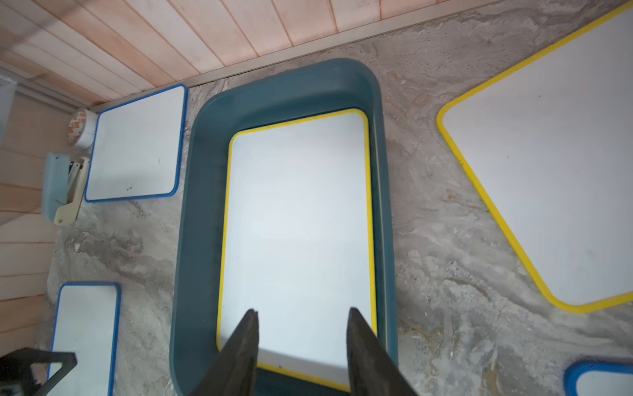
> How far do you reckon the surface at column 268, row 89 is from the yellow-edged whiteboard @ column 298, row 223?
17.4 cm
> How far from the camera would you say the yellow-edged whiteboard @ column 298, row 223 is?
30.5 cm
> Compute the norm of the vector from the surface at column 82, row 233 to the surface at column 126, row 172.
17.8 cm
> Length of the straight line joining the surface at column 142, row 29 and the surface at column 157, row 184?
24.4 cm
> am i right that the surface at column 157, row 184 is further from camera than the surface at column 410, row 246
yep
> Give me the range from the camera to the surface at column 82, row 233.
50.2 cm
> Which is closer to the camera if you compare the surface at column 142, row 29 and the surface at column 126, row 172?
the surface at column 142, row 29
